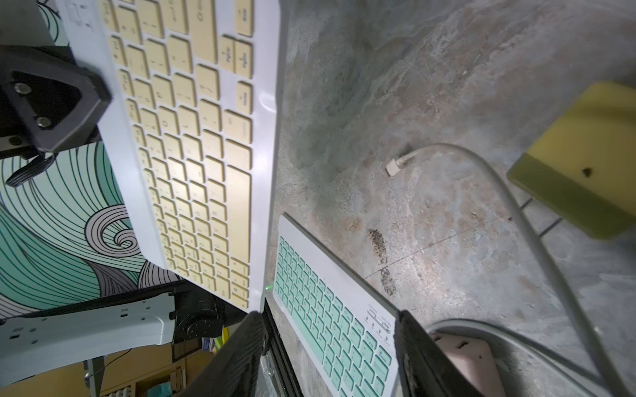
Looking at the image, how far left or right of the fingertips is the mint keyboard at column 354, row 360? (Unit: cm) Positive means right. 3.0
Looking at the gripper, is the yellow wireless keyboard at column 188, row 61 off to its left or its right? left
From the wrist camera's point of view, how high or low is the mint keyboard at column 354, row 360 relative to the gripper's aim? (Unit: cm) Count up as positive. -15.7
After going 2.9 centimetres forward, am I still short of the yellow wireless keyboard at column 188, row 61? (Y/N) Y.
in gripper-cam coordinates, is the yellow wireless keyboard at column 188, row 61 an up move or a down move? up
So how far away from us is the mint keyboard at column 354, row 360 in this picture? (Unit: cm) 23.0
